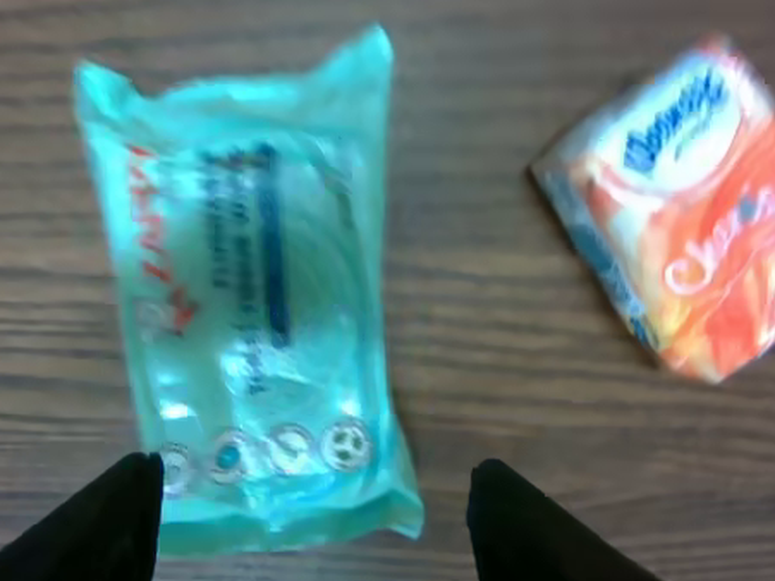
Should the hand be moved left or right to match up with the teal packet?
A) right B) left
B
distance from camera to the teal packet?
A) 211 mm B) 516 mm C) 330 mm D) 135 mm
D
